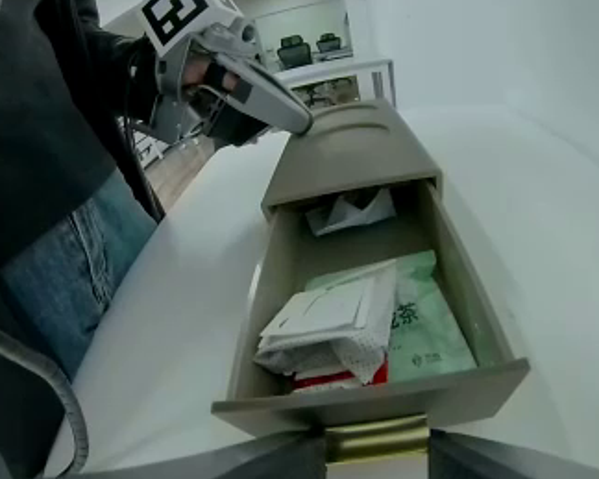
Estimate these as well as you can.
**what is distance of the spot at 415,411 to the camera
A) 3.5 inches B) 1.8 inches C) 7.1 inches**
A)

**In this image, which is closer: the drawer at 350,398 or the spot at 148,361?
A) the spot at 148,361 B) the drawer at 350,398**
B)

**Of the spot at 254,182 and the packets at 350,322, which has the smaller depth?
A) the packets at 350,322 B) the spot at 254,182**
A)

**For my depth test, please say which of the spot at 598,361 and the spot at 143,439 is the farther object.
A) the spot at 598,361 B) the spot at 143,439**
B)

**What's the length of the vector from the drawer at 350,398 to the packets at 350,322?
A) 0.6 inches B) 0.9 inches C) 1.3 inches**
C)

